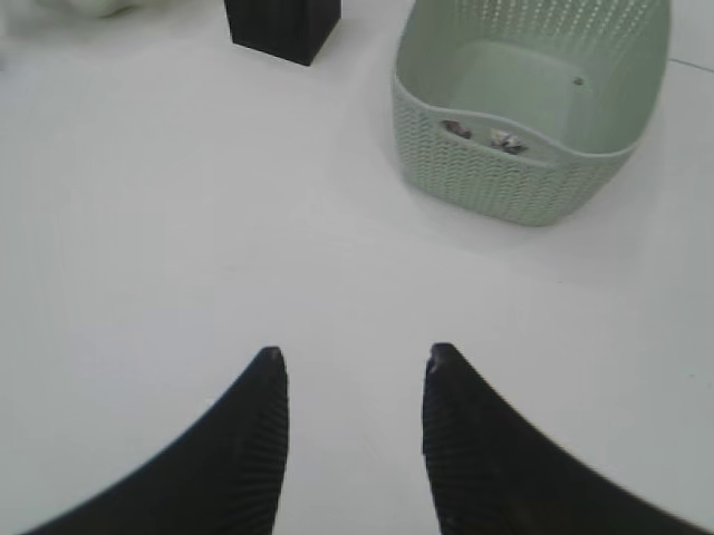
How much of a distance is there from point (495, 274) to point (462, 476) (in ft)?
0.914

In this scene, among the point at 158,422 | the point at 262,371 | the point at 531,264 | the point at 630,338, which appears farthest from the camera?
the point at 531,264

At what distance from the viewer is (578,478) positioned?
7.1 centimetres

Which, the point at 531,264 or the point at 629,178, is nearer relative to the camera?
the point at 531,264

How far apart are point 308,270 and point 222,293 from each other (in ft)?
0.183

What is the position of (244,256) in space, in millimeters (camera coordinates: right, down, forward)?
(-75, 7, 359)

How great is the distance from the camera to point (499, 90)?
44.3cm

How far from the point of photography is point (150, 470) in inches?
2.91

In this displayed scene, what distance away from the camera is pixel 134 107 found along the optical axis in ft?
1.394

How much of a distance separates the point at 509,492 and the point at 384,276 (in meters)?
0.287

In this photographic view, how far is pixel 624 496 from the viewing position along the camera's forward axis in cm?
6.7

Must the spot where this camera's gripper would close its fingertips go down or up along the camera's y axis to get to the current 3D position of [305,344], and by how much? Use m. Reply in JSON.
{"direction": "down", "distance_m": 0.034}

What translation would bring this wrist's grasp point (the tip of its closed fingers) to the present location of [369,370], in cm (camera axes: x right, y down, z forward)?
(0.8, 4.8, 20.0)

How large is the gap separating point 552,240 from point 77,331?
1.009 feet

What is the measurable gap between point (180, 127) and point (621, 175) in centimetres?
32.9

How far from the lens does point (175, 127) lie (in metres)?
0.415

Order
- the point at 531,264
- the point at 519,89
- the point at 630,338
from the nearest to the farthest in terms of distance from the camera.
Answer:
the point at 630,338 < the point at 531,264 < the point at 519,89

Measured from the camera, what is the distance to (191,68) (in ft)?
1.472

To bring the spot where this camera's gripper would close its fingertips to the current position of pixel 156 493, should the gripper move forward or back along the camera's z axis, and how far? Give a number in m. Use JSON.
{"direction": "back", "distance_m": 0.053}

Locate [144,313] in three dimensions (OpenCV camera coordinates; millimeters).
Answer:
(-131, 42, 337)

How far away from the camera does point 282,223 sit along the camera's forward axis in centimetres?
37.3

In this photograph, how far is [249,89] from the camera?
1.438ft

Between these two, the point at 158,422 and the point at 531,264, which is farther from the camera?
the point at 531,264

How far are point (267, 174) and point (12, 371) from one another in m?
0.198

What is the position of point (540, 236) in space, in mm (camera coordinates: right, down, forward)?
(124, -6, 373)

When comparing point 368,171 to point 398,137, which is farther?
point 368,171

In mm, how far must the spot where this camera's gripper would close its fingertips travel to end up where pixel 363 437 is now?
198
